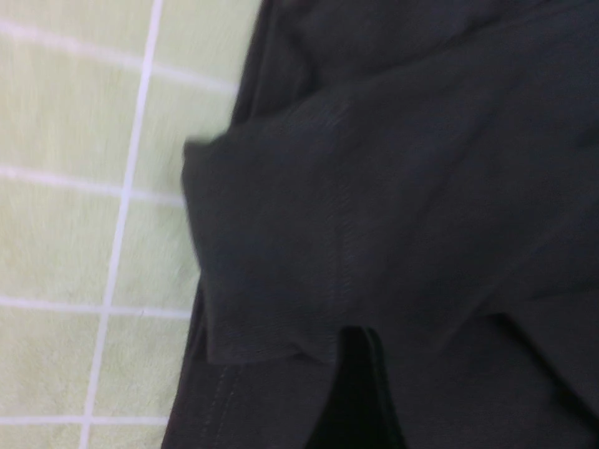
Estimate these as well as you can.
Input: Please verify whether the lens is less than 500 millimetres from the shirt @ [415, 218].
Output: yes
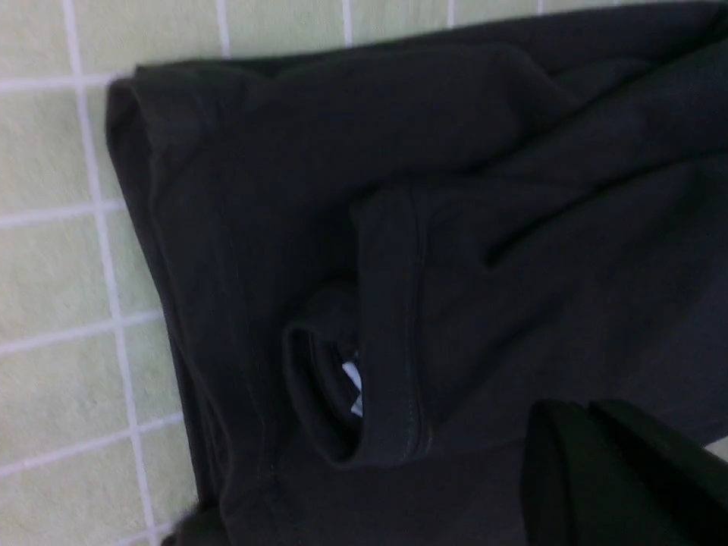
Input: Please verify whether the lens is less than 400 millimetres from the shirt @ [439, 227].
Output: yes
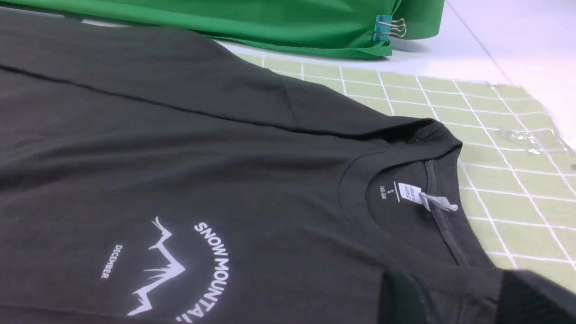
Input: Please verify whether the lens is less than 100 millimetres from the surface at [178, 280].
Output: no
